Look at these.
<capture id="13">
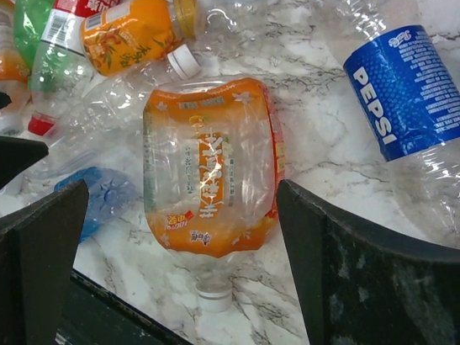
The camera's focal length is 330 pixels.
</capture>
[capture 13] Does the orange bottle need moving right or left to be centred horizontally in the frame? Right.
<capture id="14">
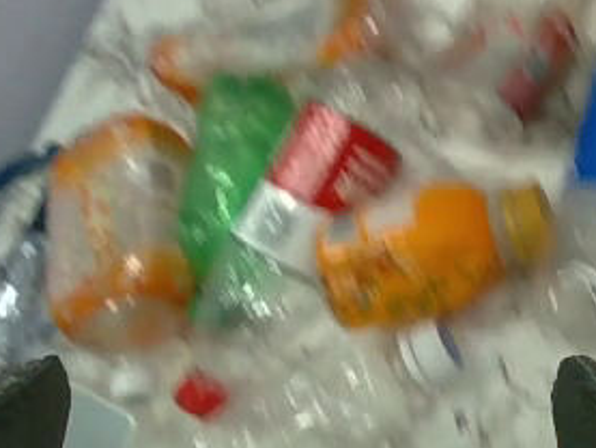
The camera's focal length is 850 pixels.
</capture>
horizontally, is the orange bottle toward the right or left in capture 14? Right.
